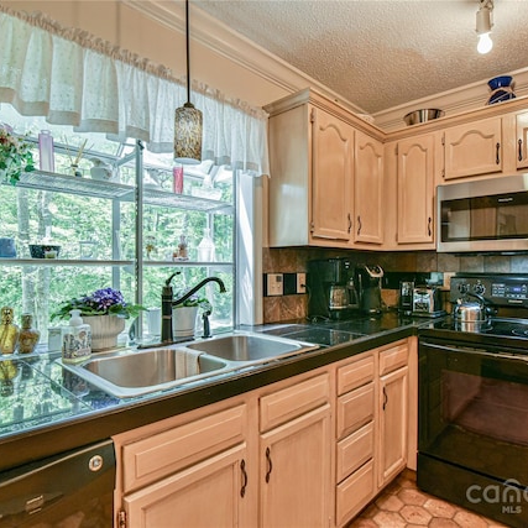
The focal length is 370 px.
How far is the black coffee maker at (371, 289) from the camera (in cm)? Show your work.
Endpoints: (370, 265), (368, 314)
Physical size ≈ 34.6 cm
Size in pixels = √((370 - 368)² + (314 - 265)²) = 49 px
Depth = focal length · physical size / size in pixels = 370 · 34.6 / 49 = 261.3 cm
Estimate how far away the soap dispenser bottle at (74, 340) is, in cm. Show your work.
Endpoints: (75, 309), (75, 364)
Physical size ≈ 20.2 cm
Size in pixels = 364 - 309 = 55 px
Depth = focal length · physical size / size in pixels = 370 · 20.2 / 55 = 135.9 cm
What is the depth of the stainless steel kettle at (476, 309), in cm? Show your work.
Endpoints: (469, 291), (469, 331)
Physical size ≈ 24.1 cm
Size in pixels = 331 - 291 = 40 px
Depth = focal length · physical size / size in pixels = 370 · 24.1 / 40 = 222.9 cm
